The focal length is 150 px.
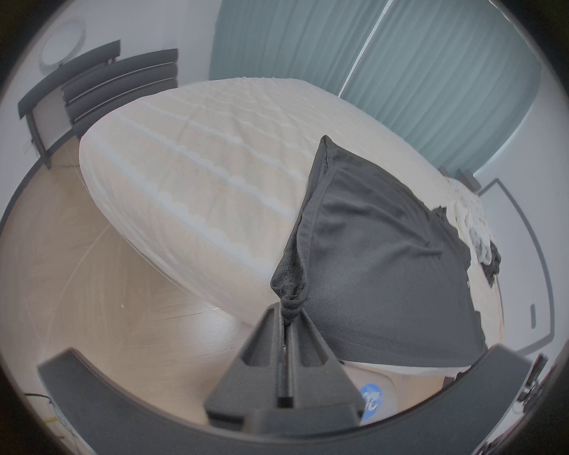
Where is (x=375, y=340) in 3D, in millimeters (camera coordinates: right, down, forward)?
(103, 126, 133)

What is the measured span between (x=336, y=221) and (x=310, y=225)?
0.137 feet

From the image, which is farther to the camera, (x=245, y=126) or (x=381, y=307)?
(x=245, y=126)

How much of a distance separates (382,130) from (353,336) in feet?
3.660

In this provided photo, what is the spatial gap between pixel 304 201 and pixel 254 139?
0.161m

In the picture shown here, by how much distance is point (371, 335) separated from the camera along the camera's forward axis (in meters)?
0.134

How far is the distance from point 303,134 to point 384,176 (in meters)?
0.214

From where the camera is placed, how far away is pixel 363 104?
112.1cm

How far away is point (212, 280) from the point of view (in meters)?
0.163

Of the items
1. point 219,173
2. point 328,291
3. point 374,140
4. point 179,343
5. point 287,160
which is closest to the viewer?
point 328,291

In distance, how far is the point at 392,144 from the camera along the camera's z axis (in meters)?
0.640

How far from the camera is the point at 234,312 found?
223 mm

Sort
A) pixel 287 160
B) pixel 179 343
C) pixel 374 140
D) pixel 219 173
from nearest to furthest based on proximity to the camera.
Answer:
pixel 219 173, pixel 287 160, pixel 179 343, pixel 374 140

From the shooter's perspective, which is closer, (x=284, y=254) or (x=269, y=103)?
(x=284, y=254)

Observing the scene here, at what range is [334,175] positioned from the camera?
23.9cm

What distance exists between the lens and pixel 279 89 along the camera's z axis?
54.1 cm

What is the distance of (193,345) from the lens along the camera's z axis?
0.383 meters

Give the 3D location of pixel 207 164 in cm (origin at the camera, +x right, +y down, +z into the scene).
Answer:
(-10.8, -9.0, 19.6)

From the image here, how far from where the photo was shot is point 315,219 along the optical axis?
0.176m

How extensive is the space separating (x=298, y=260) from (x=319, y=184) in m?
0.137

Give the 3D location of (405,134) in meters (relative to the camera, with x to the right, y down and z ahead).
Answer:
(1.204, -0.934, 1.127)

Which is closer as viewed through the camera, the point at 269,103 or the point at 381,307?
the point at 381,307

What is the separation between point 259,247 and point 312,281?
0.065m
